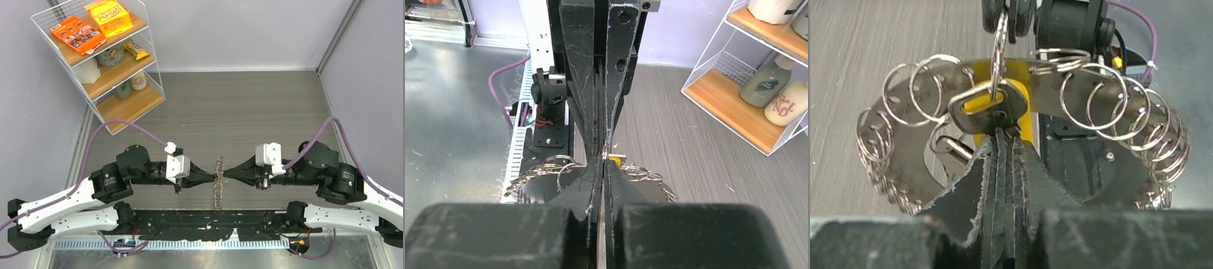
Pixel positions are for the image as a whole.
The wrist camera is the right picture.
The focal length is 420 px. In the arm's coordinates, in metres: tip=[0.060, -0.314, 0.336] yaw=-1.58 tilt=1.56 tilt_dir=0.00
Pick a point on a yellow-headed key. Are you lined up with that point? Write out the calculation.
Yellow-headed key: at (987, 103)
Going straight down, the gripper lands at: (1006, 147)
Offset right in the picture ≈ -0.004 m
Offset up in the picture ≈ 0.006 m
Picture right, in the arm's axes = (cos(yaw), sin(yaw)) = (cos(-1.58), sin(-1.58)) = (-0.009, -1.000)
Picture up, in the arm's axes = (-sin(yaw), cos(yaw)) = (1.000, -0.009)
Move = offset right × picture right + offset up × picture up = -0.004 × (-0.009, -1.000) + 0.006 × (1.000, -0.009) = (0.006, 0.004) m
Goal = tip + move = (0.060, -0.314) + (0.006, 0.004) = (0.066, -0.310) m
Distance to move = √(0.006² + 0.004²) = 0.007 m
Lined up (within 0.02 m)? 0.007 < 0.02, so yes
